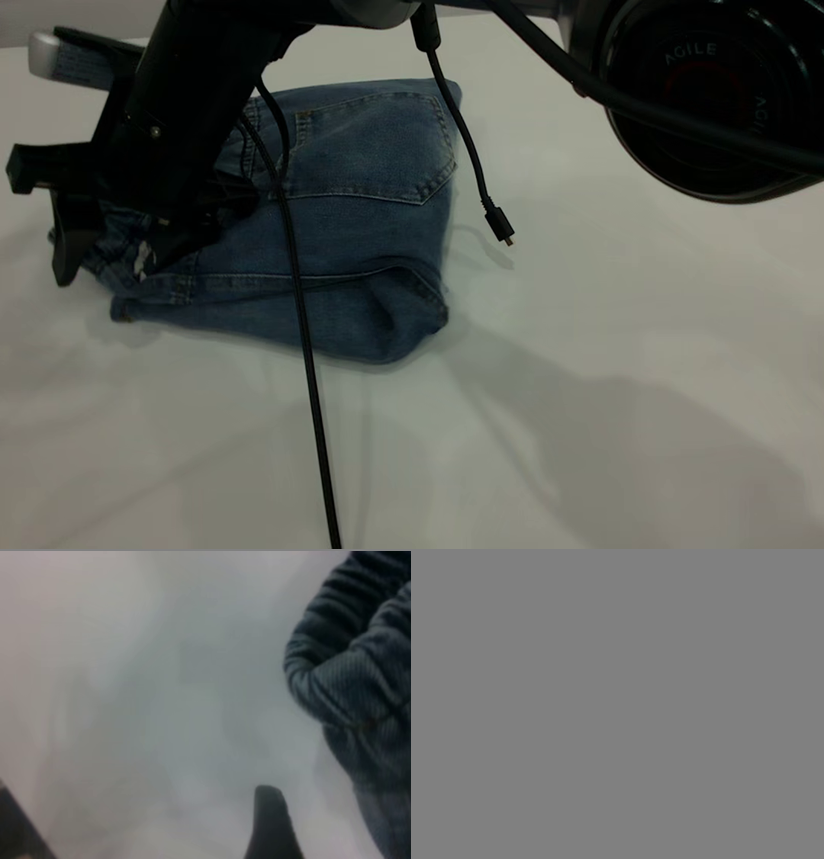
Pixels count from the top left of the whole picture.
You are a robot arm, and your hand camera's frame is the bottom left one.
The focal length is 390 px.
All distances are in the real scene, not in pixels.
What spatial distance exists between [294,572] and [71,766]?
0.196 m

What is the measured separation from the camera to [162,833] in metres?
0.227

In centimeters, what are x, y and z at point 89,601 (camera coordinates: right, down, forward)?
(-6.7, -6.4, 23.6)

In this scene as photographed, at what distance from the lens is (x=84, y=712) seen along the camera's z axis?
10.04 inches

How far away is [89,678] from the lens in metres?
0.246

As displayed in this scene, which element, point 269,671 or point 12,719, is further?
point 12,719

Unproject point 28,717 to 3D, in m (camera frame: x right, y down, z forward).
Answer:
(-0.130, 0.006, 0.295)

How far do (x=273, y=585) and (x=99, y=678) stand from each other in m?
0.125

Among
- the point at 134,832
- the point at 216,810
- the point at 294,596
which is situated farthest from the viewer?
the point at 134,832

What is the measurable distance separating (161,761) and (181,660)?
0.192 feet

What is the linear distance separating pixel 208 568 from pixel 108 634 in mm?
78

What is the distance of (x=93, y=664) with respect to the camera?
0.242 m

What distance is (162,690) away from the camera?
0.687 feet

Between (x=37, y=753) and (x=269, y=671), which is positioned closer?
(x=269, y=671)

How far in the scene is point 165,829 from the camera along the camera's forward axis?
22.5 centimetres

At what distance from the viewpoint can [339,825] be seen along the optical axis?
16.1 centimetres

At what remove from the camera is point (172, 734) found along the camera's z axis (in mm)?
210
